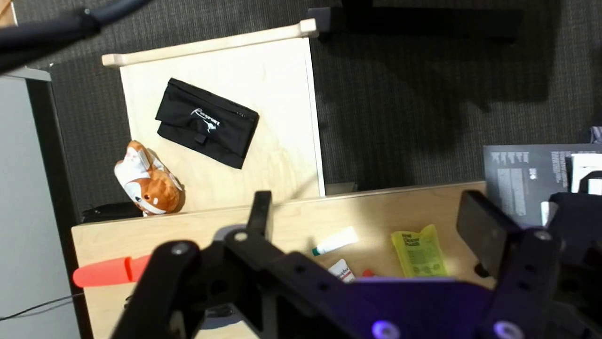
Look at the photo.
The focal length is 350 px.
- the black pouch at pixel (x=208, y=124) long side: 16.7 centimetres
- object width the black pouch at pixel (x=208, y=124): 10.5 centimetres
